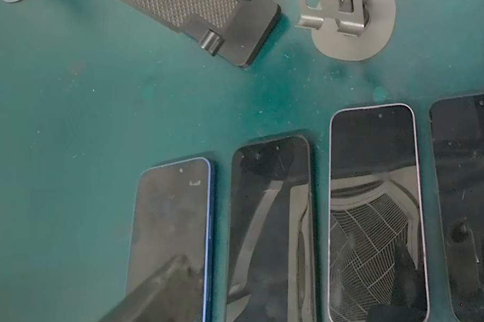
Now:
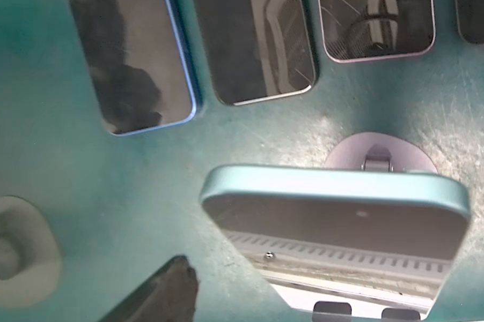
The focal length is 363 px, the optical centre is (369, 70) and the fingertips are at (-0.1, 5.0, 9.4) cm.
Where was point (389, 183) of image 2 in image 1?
out of view
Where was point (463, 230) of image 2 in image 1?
out of view
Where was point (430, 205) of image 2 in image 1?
out of view
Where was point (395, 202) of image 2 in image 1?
out of view
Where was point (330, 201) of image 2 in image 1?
out of view
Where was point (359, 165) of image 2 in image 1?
out of view
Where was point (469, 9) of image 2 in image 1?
[459, 287]
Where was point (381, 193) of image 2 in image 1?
out of view
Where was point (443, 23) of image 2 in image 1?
[437, 298]
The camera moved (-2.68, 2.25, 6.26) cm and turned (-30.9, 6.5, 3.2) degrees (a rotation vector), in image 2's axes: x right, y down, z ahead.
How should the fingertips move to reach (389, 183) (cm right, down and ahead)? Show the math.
Same point in image 1: out of view, so can't triangulate
Estimated depth: about 8.3 cm
Right of the camera: about 0.5 cm
Down from the camera: about 2.4 cm
Offset = (right, down, depth) - fingertips = (0.5, 2.4, 8.3) - (-0.1, 5.0, 9.4) = (0.6, -2.6, -1.1) cm
Would closing now pinch that exact spot? no
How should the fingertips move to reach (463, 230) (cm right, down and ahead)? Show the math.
Same point in image 1: out of view, so can't triangulate
Estimated depth: about 8.9 cm
Right of the camera: about 2.3 cm
Down from the camera: about 3.7 cm
Offset = (right, down, depth) - fingertips = (2.3, 3.7, 8.9) - (-0.1, 5.0, 9.4) = (2.4, -1.3, -0.5) cm
Would closing now pinch that exact spot? maybe
